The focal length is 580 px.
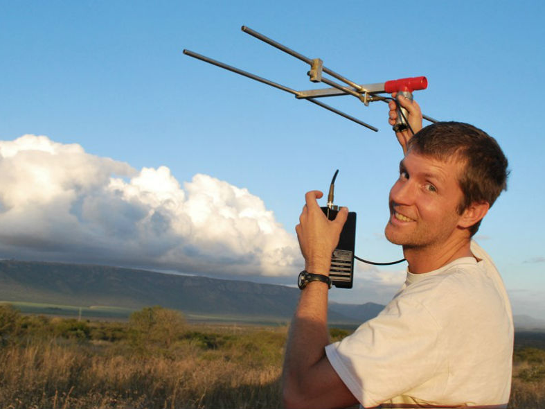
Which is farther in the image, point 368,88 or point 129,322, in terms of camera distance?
point 129,322

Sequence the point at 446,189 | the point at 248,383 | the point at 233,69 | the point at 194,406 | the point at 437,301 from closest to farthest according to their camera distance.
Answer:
the point at 437,301
the point at 446,189
the point at 233,69
the point at 194,406
the point at 248,383

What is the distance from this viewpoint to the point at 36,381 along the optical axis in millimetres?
8447

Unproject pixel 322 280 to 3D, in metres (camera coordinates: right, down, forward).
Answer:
(0.18, 0.27, 2.08)

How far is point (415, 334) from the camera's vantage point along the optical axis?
1.72 m

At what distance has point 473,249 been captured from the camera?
2.48 meters

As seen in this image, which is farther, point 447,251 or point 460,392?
point 447,251

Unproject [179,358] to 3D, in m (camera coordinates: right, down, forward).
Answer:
(-2.40, 3.96, 14.95)

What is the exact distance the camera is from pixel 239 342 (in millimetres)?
25198

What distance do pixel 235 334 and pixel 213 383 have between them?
34902 mm

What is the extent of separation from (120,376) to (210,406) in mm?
1785

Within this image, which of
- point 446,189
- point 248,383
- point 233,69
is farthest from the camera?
point 248,383

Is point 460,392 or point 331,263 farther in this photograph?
point 331,263

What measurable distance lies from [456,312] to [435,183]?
0.51 metres

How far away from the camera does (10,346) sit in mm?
11310

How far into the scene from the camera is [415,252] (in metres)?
2.19

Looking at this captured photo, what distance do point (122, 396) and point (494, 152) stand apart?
823 cm

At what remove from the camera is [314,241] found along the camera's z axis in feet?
7.13

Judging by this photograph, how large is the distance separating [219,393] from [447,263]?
26.2ft

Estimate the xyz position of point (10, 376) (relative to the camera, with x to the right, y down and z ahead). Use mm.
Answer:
(-3954, 2600, 8831)

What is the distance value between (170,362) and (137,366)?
126cm

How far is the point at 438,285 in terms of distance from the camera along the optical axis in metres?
1.80

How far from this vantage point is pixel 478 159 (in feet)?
6.79
